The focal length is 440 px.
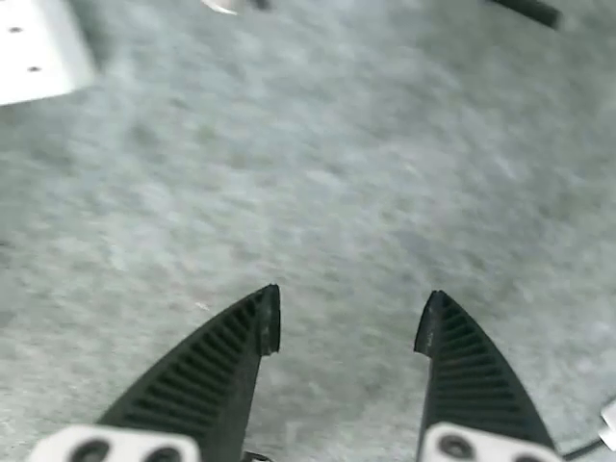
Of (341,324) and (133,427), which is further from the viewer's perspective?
(341,324)

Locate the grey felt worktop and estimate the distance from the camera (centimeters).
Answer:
(338, 174), 18.0 centimeters

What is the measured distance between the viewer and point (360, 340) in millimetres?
219

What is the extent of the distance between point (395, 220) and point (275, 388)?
0.116 metres

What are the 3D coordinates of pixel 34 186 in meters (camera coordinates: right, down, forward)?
(-0.116, -0.017, 0.189)

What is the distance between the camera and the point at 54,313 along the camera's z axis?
221 millimetres

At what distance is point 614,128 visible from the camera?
167mm

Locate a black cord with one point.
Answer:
(524, 11)

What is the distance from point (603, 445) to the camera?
0.246 m

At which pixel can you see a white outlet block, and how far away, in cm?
(33, 49), 14.6 cm

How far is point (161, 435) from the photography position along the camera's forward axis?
0.074 meters

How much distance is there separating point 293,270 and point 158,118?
0.087 meters

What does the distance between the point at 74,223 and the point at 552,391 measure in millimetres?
250

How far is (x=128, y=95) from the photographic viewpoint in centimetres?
17.0

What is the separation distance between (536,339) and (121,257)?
0.202 metres

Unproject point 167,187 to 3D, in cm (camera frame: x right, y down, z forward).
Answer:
(-5.8, -1.6, 18.6)

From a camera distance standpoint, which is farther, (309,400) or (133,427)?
(309,400)

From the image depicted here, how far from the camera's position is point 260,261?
7.91 inches

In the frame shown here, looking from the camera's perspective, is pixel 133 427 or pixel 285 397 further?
pixel 285 397

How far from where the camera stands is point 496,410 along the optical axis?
0.083 metres
